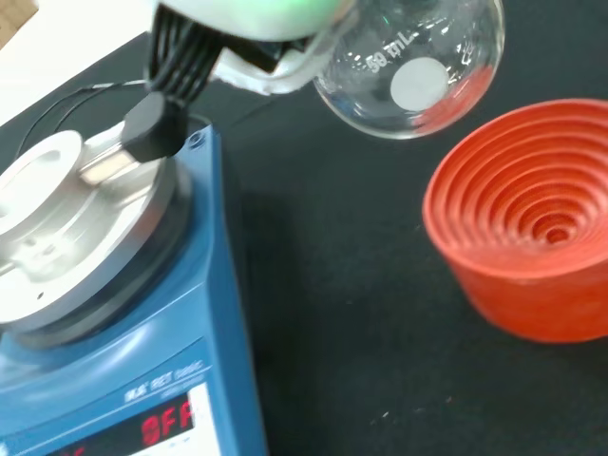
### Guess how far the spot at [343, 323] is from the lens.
30.8cm

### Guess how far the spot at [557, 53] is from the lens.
35.4cm

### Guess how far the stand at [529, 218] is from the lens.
27.8cm

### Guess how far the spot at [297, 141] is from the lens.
43.7cm

